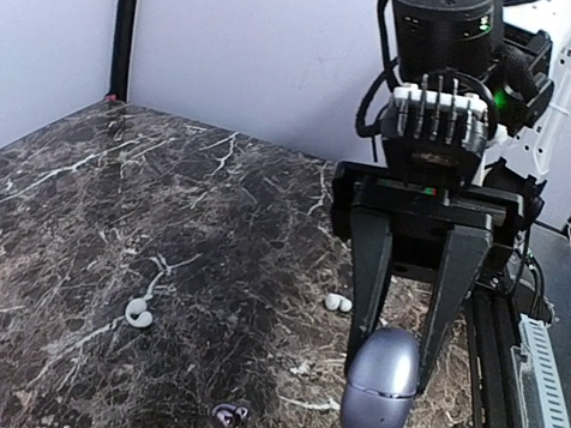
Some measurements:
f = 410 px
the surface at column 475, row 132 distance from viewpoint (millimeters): 123
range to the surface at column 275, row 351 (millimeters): 351
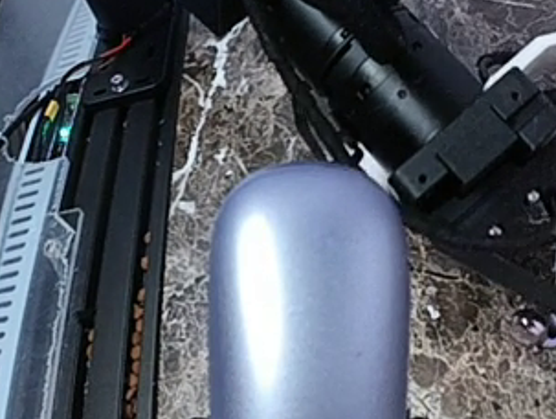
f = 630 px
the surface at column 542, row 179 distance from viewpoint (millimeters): 229
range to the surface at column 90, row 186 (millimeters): 401
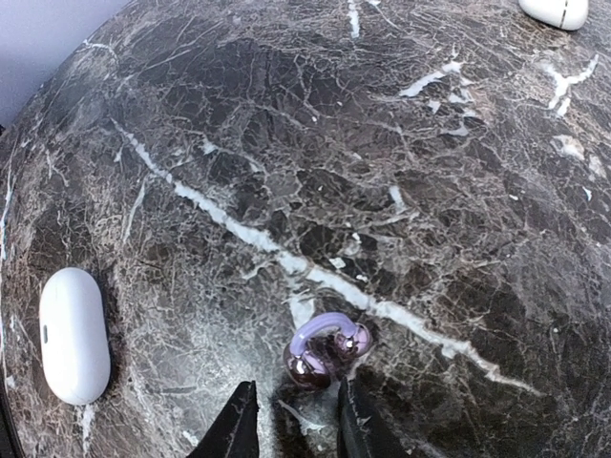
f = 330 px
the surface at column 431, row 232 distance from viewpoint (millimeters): 109
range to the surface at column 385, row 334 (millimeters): 101
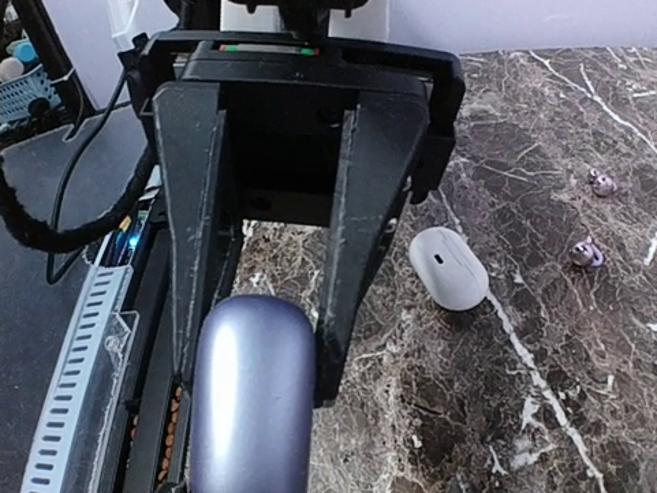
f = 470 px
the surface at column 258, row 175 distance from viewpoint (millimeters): 156
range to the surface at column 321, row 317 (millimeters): 108
